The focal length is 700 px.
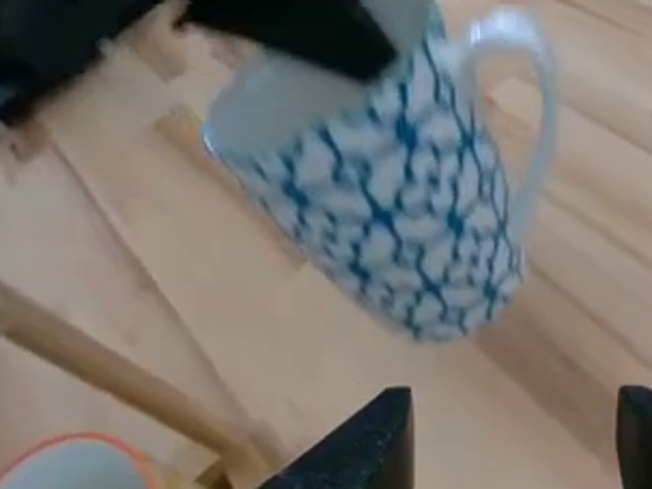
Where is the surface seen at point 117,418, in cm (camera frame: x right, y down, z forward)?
(-11.5, 9.9, 41.8)

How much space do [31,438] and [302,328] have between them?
173 mm

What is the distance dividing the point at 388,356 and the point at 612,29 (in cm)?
25.4

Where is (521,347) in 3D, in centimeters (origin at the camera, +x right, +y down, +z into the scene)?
(9.8, 5.1, 33.7)

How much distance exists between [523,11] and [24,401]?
15.88 inches

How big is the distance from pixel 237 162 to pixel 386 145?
0.04 m

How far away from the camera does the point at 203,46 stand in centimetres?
59.2

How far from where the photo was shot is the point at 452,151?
21.4cm

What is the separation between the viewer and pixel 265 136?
235mm

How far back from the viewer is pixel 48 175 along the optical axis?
0.58 meters

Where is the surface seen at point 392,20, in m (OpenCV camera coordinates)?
(0.024, -0.076, 0.244)

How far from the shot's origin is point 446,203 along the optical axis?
220 mm

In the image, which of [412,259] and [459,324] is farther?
[459,324]

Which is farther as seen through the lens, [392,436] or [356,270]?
[356,270]

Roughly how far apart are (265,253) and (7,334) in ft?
0.68

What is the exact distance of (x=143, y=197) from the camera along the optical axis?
519 millimetres

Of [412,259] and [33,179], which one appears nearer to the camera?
[412,259]

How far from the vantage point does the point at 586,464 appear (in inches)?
11.53

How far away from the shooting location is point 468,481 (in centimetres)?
31.3

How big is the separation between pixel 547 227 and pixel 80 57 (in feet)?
0.84

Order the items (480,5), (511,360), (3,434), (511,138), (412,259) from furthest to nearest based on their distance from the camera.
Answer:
1. (480,5)
2. (3,434)
3. (511,138)
4. (511,360)
5. (412,259)

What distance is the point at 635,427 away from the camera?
90mm

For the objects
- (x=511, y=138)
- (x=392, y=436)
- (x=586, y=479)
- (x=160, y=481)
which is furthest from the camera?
(x=511, y=138)
